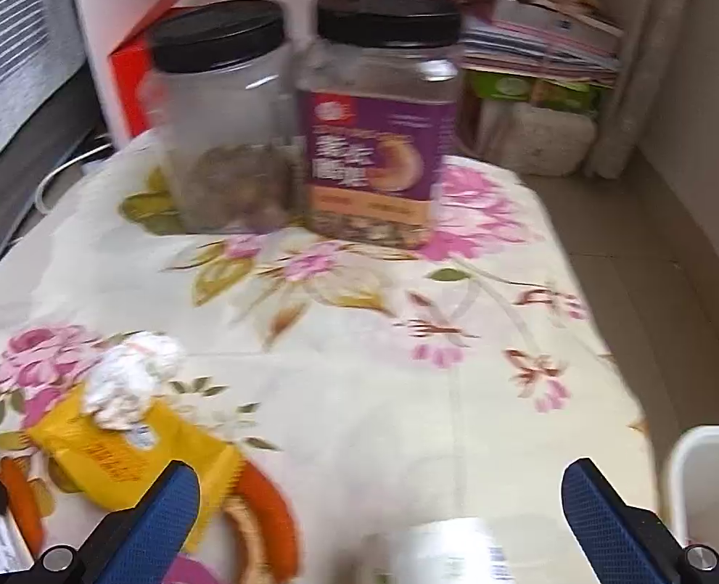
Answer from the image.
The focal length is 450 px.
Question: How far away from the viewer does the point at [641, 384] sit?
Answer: approx. 53.6 cm

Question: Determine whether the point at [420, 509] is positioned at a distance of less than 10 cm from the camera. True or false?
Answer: false

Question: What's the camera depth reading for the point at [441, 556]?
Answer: approx. 14.3 cm

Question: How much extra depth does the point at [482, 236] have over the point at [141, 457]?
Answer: approx. 11.9 cm

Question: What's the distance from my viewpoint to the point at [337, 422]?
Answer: approx. 23.4 cm

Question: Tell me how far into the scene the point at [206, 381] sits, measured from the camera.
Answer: approx. 25.2 cm

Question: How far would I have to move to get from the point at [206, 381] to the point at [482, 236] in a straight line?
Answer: approx. 22.2 cm

